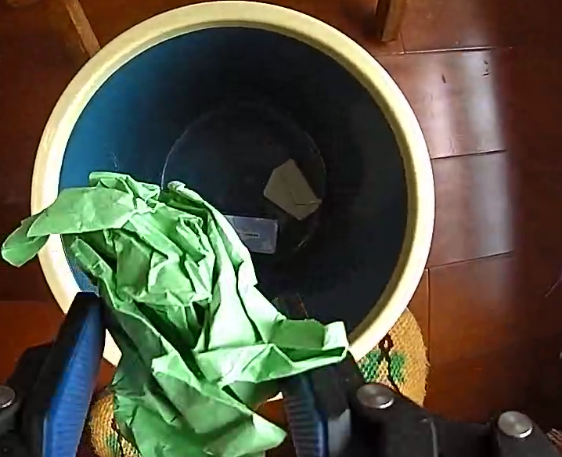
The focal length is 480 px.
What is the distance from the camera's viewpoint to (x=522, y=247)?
1.901ft

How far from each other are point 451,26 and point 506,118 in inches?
5.29

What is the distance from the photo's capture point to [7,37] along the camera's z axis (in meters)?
0.539

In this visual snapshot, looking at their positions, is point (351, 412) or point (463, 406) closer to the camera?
point (351, 412)

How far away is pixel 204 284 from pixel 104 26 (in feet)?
1.773

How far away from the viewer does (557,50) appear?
0.550 m

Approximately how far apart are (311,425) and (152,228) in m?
0.055

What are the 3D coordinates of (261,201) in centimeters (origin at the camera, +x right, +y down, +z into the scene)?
(-2.0, -2.8, 49.4)

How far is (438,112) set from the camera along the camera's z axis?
0.560 m

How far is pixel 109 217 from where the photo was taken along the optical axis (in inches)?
3.94

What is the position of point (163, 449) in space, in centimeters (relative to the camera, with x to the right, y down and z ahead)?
(-2.5, 5.2, 10.2)

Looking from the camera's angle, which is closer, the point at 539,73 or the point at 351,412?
the point at 351,412

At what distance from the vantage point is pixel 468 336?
59.1cm

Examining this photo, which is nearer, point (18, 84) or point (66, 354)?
point (66, 354)

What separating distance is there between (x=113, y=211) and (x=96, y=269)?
0.015 m

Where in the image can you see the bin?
[417,185]

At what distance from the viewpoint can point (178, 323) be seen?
10.2 centimetres

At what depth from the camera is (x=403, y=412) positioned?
0.076 m
